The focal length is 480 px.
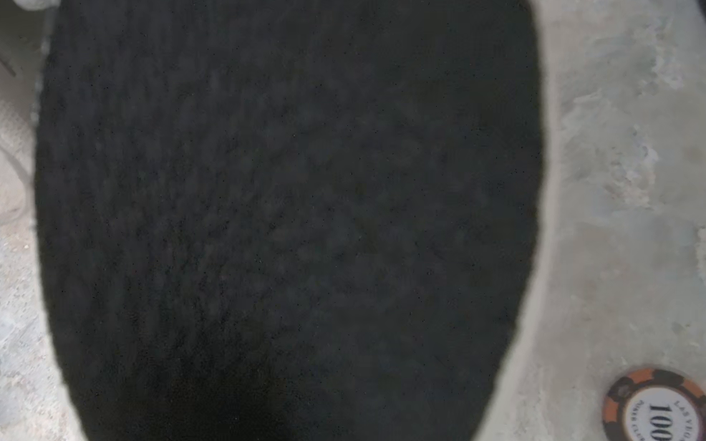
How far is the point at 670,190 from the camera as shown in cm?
24.8

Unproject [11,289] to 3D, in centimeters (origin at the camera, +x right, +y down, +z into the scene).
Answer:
(-18.7, 3.5, 22.9)

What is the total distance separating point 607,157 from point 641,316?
66 millimetres

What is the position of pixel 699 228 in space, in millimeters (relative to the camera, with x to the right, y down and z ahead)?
(142, 4, 246)

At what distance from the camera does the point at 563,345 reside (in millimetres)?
236

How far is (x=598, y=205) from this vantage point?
246mm

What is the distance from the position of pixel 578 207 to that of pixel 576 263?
23mm

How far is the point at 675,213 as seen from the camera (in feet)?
0.81

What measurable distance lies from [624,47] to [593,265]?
0.312 feet

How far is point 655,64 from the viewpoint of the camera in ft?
0.84

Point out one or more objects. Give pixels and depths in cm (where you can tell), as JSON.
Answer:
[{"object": "poker chip", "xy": [662, 421], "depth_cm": 23.2}, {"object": "black insole", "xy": [283, 117]}]

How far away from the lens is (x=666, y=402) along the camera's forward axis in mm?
233

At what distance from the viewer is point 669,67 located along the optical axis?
0.26 metres

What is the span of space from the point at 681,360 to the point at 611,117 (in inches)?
3.99

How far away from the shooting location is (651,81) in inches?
10.05
